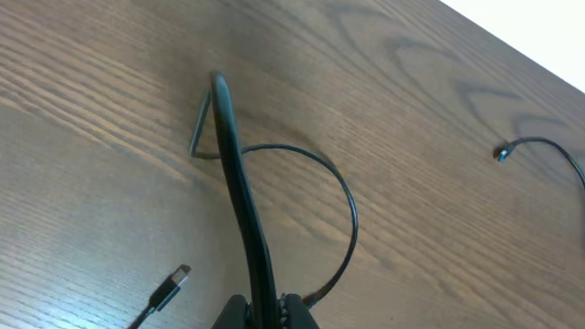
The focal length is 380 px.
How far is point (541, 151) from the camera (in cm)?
51.1
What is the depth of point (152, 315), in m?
0.34
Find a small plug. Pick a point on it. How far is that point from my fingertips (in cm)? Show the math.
Where the fingertips would meet: at (261, 316), depth ≈ 9.5 cm
Small plug: at (164, 293), depth ≈ 34.9 cm
Forward = object depth - fingertip depth = 34.9 - 9.5 = 25.4 cm
Right of the fingertips ≈ -9.1 cm
Down from the fingertips ≈ 6.9 cm
Total distance = √(forward² + right² + down²) = √(25.4² + (-9.1)² + 6.9²) = 27.8 cm
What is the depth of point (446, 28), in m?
0.49
